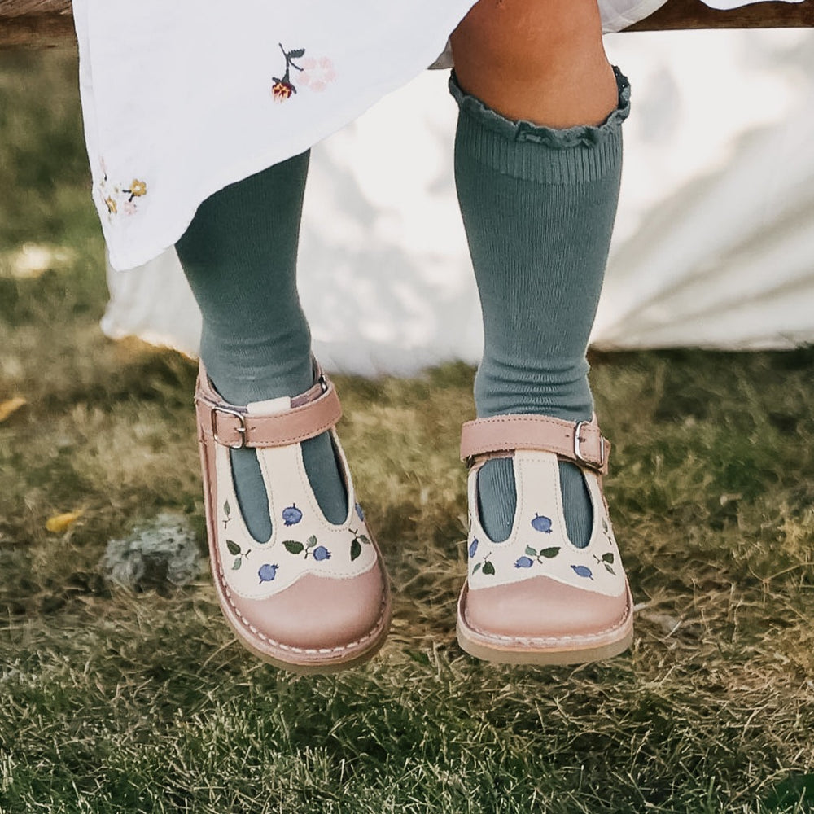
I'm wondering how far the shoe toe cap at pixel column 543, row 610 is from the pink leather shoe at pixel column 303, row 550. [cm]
11.7 centimetres

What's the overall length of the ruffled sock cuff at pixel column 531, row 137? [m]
0.067 metres

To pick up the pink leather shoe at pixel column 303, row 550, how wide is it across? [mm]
71 millimetres

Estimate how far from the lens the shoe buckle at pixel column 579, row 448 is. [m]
0.719 metres

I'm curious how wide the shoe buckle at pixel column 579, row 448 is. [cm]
1.5 centimetres

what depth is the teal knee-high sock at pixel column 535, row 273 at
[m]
0.691 metres

